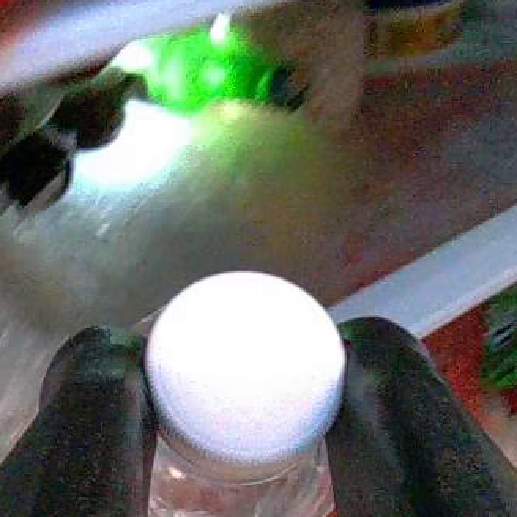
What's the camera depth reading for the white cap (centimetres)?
about 9.0 cm
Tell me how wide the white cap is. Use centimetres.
about 2.7 cm
